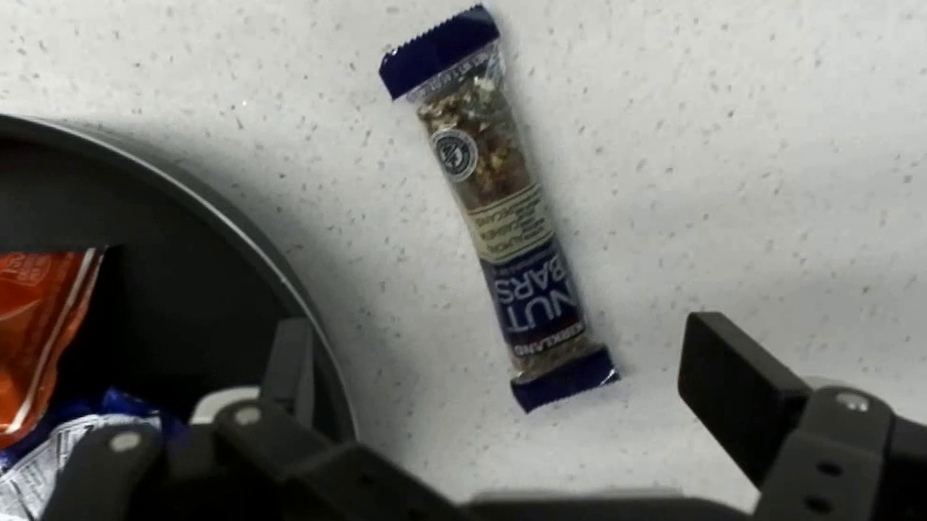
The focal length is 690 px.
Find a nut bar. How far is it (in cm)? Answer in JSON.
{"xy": [503, 218], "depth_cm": 26.7}
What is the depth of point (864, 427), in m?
0.104
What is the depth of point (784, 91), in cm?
27.1
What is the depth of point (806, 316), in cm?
30.2
